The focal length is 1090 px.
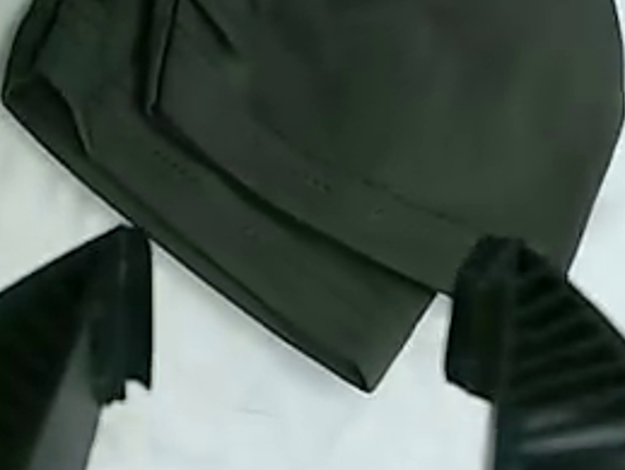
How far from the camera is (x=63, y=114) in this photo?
9.86 inches

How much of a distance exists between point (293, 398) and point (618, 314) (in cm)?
8.8

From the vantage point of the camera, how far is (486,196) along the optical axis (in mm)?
266

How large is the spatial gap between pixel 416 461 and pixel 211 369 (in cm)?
5.4

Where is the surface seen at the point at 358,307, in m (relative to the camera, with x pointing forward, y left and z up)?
(0.259, -0.011, -0.017)

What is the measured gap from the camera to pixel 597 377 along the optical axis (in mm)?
110

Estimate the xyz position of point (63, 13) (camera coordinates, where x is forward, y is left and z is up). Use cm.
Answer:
(24.8, 5.8, 5.2)

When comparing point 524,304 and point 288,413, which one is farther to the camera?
point 288,413

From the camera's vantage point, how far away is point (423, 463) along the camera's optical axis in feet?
0.89

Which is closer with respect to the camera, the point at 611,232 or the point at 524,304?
the point at 524,304

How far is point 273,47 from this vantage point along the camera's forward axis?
0.840 ft

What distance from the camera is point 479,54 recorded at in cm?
26.5

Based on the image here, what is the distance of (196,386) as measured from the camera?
26.0cm

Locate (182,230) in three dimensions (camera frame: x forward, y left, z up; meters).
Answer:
(0.252, 0.030, 0.001)

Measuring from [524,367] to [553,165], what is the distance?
16.8cm

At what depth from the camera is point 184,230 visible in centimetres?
25.2

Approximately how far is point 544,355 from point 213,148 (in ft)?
0.49

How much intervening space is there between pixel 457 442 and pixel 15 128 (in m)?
0.13

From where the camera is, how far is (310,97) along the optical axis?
25.7 centimetres

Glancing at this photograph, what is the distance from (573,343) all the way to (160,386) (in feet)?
0.52
